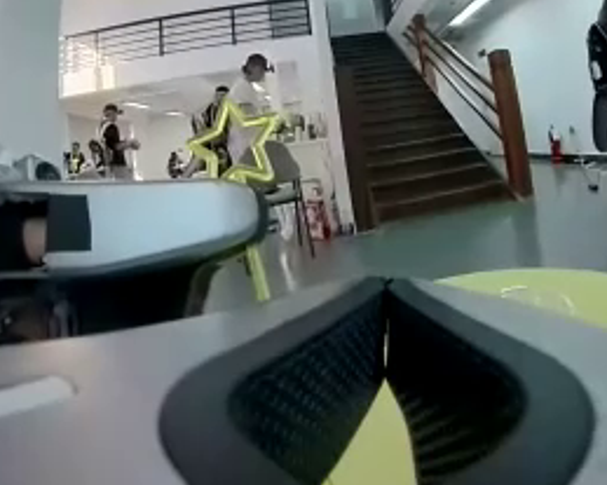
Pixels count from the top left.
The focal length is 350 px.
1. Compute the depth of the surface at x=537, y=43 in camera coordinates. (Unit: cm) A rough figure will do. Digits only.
297
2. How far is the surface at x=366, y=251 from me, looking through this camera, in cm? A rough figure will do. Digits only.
220
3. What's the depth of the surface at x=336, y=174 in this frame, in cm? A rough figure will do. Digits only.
254
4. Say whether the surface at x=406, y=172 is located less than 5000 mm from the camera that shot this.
yes
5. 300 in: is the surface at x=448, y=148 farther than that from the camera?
no
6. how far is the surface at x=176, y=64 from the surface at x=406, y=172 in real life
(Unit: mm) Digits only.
5128
